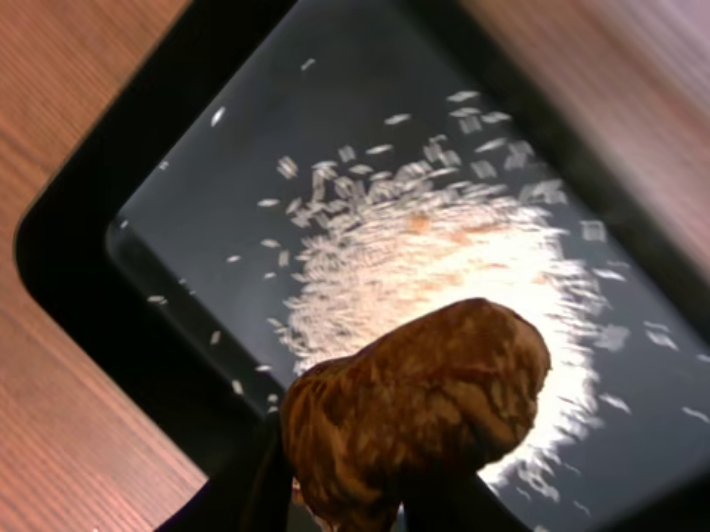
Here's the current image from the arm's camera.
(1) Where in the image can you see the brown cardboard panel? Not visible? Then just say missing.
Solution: missing
(2) Can you tell how far point (129, 212) is from the camera? In inches, please. Digits only.
Solution: 8.4
(3) Compute the depth of point (577, 501) in camera coordinates. In inches, please. Digits only.
Solution: 8.2
(4) Where in the image can you see the brown food scrap? Not visible? Then just say missing.
Solution: (414, 392)
